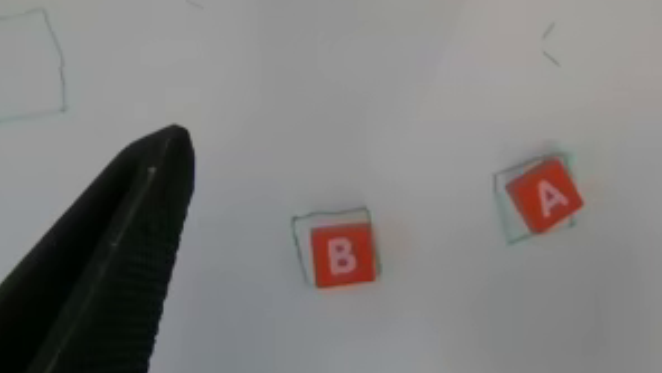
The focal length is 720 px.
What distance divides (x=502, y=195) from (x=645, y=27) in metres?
0.124

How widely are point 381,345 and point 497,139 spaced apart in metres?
0.127

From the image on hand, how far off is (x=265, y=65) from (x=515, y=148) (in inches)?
5.50

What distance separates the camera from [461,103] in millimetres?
381

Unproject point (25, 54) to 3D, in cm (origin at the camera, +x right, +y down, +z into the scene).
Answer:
(-14.8, -6.4, 36.7)

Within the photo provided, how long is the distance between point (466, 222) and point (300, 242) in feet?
0.292

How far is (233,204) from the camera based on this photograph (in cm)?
37.7

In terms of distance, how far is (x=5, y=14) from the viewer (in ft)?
1.198

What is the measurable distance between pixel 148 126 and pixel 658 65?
0.907 feet

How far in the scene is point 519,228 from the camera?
0.388 metres

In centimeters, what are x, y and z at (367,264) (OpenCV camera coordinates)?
(2.0, 4.0, 37.0)

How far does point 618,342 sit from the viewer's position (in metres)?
0.395

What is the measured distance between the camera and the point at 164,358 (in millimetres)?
378

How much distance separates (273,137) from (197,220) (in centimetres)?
5.7

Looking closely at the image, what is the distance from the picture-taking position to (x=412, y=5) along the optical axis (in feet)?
1.236

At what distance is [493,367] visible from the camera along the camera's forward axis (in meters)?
0.391

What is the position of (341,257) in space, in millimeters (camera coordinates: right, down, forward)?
(6, 36, 368)

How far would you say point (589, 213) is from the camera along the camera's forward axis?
38.9 cm
